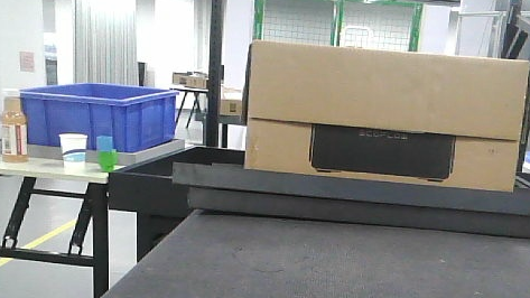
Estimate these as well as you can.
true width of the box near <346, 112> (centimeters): 21.8
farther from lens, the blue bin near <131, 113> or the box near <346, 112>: blue bin
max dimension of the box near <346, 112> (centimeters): 46.7
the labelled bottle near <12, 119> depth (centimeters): 144.7
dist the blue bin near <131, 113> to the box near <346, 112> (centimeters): 84.4
